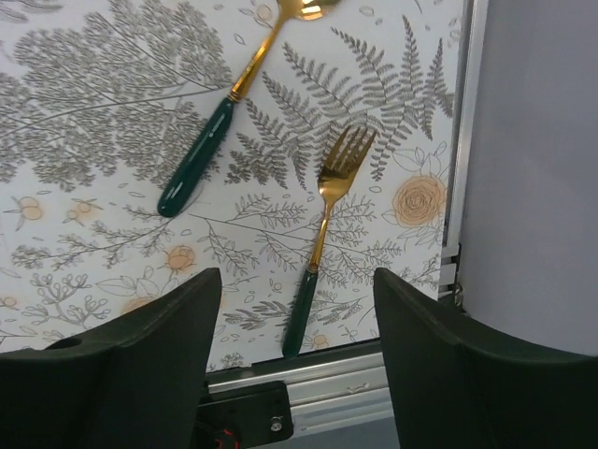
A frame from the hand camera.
Along the tool's pointing axis, how far past the tip is the green handle at pixel column 181, row 186 (inches)? Just the number.
3.1

Along the tool's pointing axis, how far past the tip is the gold fork at pixel column 341, row 166 (inches)? Just the number.
4.2

Should the hand be moved left or right to match up with the green handle at pixel column 181, row 186?
left

